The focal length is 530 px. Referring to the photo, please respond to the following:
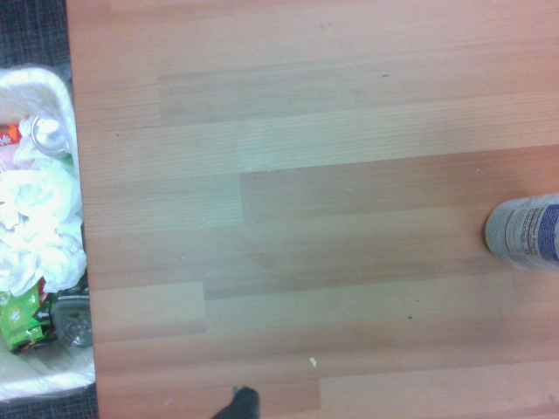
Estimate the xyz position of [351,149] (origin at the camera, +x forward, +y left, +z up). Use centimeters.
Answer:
(43.9, -5.9, 4.5)

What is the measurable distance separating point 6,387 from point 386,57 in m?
0.70

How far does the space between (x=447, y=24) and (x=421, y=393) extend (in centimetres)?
30.2

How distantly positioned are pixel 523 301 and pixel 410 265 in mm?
95

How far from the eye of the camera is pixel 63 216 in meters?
0.78

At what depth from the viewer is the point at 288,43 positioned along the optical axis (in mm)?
441

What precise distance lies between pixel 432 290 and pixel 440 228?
0.168 ft

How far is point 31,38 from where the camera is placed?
1.03 meters

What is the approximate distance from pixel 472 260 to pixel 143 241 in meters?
0.27

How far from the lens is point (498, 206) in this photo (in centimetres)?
43.0

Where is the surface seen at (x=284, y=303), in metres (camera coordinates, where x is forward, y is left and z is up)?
(0.436, -0.003, -0.082)

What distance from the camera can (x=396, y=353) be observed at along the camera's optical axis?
0.43 m

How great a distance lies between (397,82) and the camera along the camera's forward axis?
439 mm

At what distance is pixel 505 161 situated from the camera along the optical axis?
1.428 feet

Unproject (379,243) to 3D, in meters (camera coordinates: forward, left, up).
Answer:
(0.436, -0.081, -0.033)

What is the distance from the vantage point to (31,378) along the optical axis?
777 millimetres

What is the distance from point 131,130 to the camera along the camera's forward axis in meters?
0.44

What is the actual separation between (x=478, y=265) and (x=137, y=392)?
29.6 cm
